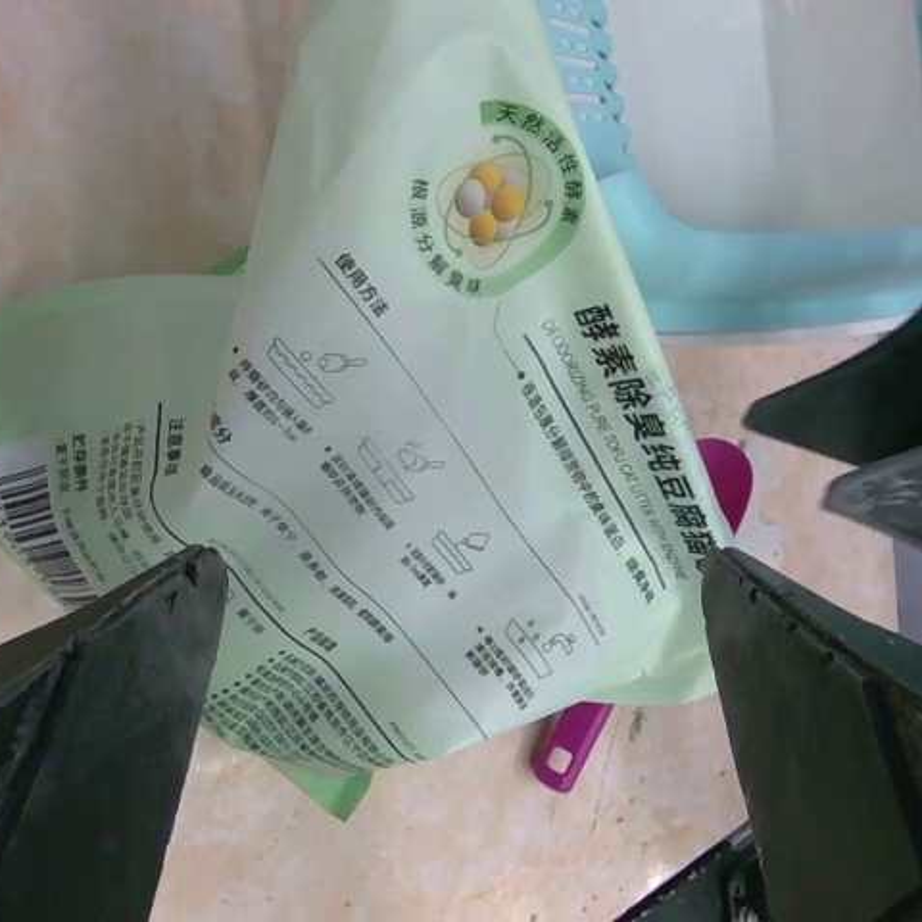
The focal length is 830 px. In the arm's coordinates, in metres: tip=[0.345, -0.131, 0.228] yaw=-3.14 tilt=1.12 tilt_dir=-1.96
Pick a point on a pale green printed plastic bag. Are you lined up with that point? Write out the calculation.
Pale green printed plastic bag: pixel (377, 413)
Where the gripper would land if lowered straight down: (110, 557)
Offset right in the image ~ 0.026 m
Offset up in the image ~ 0.040 m
Image right, in the arm's axes = (cos(yaw), sin(yaw)) = (cos(-3.14), sin(-3.14)) = (-1.000, -0.002)
Image up, in the arm's axes = (-sin(yaw), cos(yaw)) = (0.002, -1.000)
Move = offset right * image right + offset up * image up = 0.026 * (-1.000, -0.002) + 0.040 * (0.002, -1.000) = (-0.026, -0.040) m
Goal = tip + move = (0.345, -0.131) + (-0.026, -0.040) = (0.319, -0.171) m
Length of the move = sqrt((-0.026)**2 + (-0.040)**2) = 0.048 m
Lined up (within 0.02 m)? 0.048 >= 0.02, so no
